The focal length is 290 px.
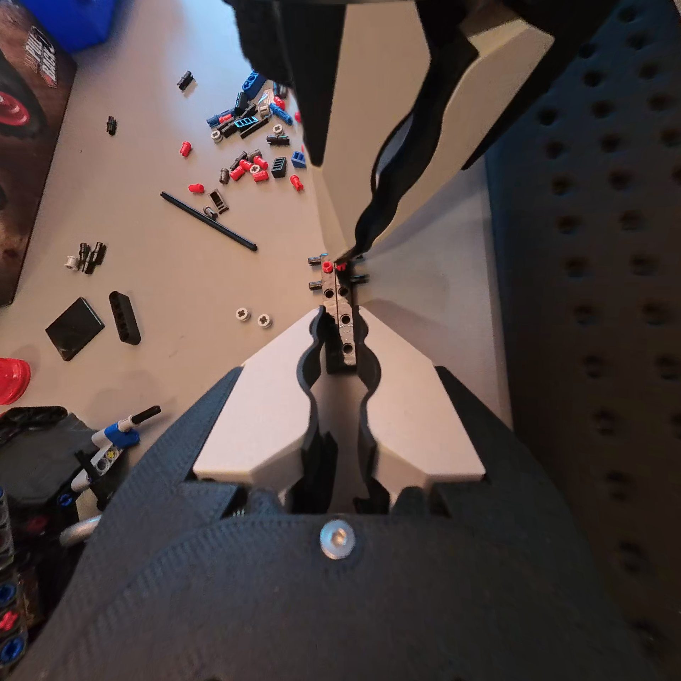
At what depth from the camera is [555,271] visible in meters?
0.128

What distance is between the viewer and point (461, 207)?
16.6 centimetres

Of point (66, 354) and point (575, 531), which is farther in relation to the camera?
point (66, 354)

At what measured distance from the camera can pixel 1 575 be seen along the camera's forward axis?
9.4cm

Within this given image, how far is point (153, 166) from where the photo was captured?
0.735 ft

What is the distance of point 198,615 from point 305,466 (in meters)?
0.035

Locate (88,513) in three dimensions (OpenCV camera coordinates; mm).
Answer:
(-136, 93, 154)

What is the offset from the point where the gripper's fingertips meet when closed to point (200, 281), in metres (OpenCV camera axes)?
(-0.091, -0.023, 0.034)

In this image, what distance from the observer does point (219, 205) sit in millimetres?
197

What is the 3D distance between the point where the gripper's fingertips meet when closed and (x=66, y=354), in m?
0.182

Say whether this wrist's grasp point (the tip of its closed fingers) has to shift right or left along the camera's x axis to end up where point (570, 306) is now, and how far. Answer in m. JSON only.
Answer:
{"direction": "right", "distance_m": 0.099}

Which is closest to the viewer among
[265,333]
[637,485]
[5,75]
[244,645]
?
[244,645]

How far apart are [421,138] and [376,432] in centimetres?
10.1

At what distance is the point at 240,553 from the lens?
0.047 metres

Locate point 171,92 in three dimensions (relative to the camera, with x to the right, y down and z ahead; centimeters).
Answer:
(-14.5, -21.3, 24.5)

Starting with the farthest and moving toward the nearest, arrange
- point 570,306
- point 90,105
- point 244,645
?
point 90,105
point 570,306
point 244,645

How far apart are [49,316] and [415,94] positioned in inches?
10.30

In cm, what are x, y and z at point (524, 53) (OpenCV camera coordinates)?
(5.1, -7.9, 7.9)

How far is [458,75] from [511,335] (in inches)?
4.03

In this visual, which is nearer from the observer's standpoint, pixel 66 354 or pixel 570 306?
pixel 570 306

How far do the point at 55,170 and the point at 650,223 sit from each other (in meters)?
0.410

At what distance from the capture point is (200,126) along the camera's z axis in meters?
0.227

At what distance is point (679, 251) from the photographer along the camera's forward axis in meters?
0.119

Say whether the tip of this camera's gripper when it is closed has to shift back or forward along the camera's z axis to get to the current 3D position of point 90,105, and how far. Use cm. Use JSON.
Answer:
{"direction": "forward", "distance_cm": 11.1}

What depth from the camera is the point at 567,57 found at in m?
0.084

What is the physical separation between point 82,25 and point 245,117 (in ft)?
0.735
